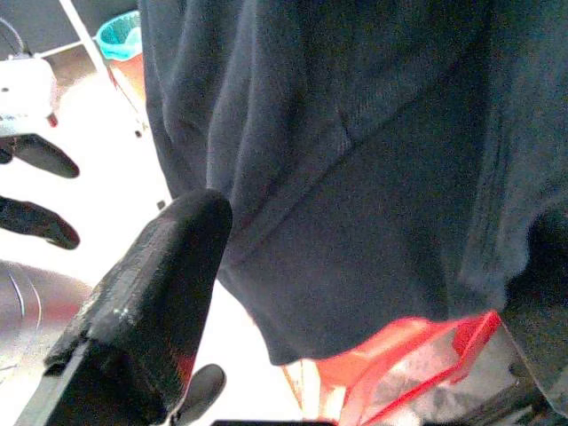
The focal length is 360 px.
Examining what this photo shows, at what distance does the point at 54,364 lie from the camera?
0.180 ft

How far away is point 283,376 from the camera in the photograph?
72.7 centimetres

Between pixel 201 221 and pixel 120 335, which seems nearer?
pixel 120 335

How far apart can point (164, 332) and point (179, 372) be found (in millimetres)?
10

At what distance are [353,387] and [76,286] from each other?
0.924 feet

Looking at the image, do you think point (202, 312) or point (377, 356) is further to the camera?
point (377, 356)

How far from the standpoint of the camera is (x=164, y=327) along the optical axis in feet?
0.200

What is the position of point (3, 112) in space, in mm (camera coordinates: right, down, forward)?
(-173, -62, 221)

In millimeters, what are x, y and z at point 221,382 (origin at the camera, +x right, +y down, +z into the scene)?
(-121, 332, 695)

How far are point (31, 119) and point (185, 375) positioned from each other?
228 mm

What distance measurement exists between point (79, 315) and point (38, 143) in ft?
0.856

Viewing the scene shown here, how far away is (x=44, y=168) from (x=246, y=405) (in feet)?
1.971

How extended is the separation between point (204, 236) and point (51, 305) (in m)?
0.312

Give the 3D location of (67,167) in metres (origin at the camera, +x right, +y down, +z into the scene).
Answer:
(-0.180, -0.037, 0.296)

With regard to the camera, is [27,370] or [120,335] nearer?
[120,335]

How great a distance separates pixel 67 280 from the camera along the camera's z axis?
13.58 inches

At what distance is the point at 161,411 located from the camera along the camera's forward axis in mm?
64

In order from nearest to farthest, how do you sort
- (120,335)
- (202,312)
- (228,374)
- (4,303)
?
1. (120,335)
2. (202,312)
3. (4,303)
4. (228,374)

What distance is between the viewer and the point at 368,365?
31.9cm

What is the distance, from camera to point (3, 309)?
0.277m

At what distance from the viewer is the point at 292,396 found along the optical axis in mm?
700

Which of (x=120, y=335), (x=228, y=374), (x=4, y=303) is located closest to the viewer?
(x=120, y=335)

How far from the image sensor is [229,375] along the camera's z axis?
2.434 feet
